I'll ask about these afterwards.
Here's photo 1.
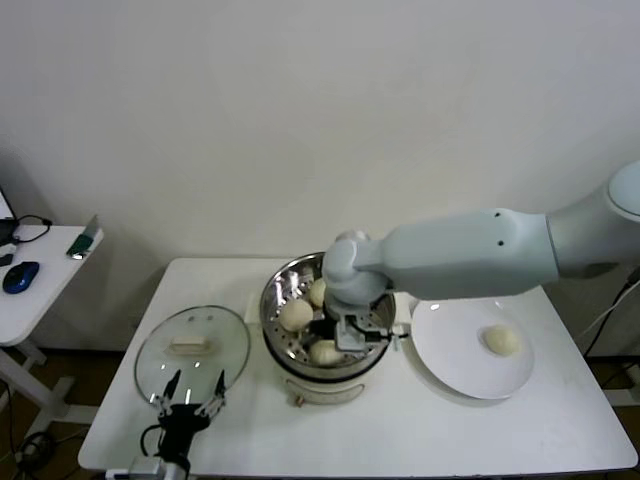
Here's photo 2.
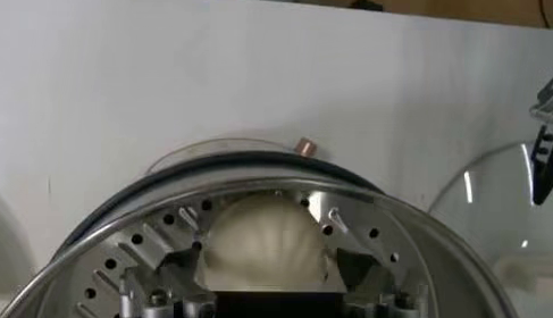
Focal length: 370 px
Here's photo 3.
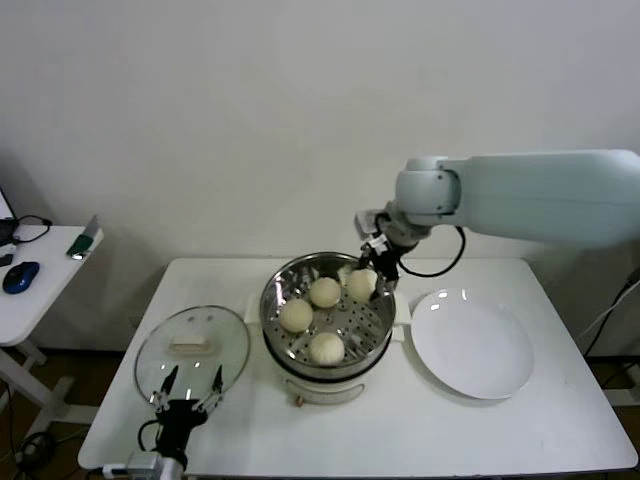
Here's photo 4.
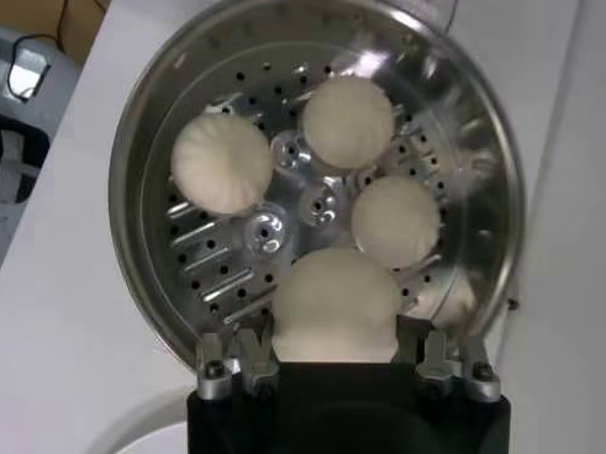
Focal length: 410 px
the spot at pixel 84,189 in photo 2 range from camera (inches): 13.6
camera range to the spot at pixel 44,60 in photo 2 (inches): 12.7
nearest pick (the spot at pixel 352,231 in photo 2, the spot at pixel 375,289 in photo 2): spot at pixel 375,289 in photo 2
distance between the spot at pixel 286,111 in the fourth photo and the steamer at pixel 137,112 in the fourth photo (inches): 5.1
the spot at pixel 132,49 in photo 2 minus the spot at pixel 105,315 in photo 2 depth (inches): 4.4
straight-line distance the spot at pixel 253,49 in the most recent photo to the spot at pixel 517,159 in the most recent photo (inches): 9.0
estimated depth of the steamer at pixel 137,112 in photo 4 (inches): 10.2
